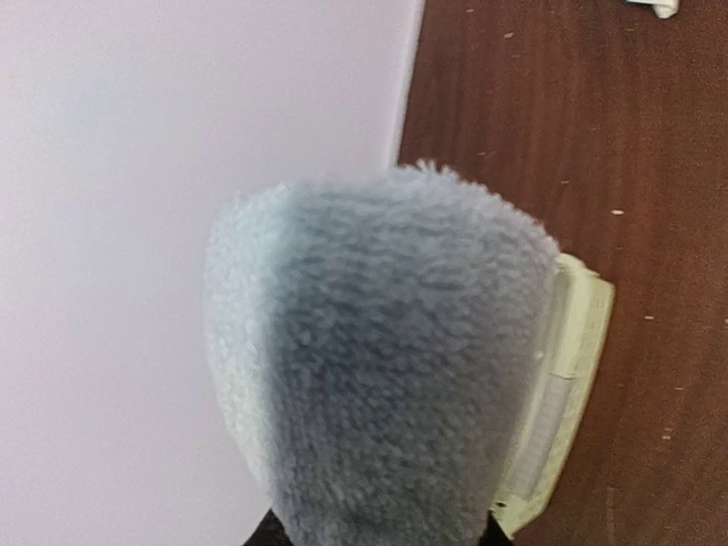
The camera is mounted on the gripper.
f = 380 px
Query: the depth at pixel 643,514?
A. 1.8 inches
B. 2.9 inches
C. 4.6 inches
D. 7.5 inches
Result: D
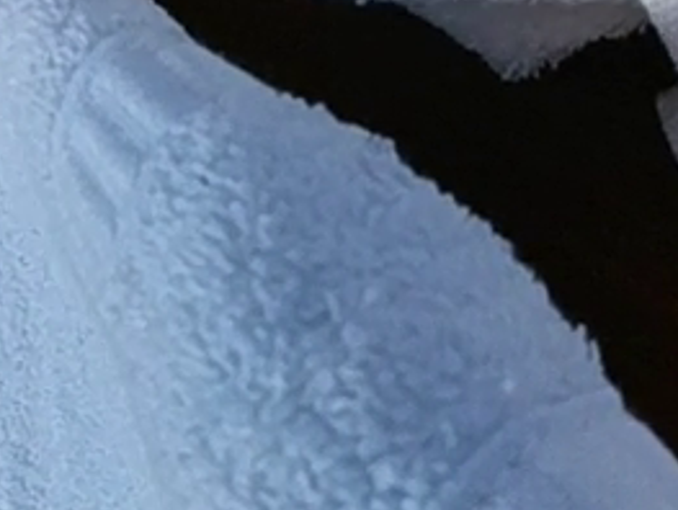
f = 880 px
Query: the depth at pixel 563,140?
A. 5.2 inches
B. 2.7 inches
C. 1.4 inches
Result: A
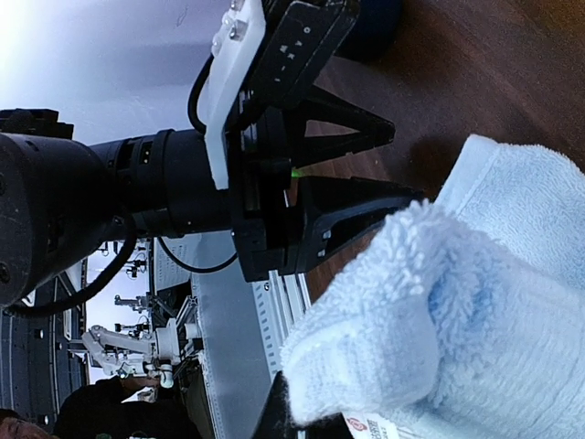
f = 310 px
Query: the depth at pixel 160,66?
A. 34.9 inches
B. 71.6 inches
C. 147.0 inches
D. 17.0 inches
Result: D
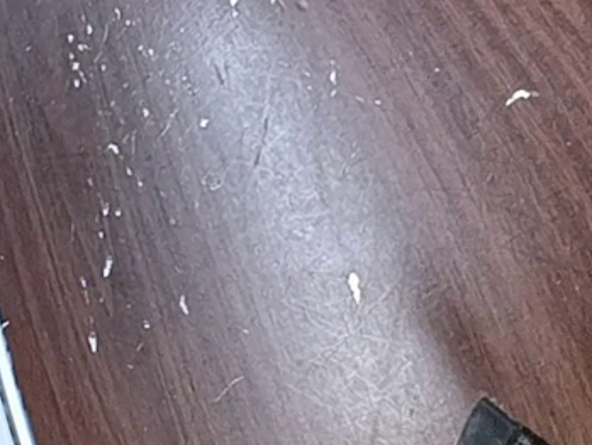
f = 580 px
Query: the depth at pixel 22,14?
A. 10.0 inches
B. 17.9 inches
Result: A
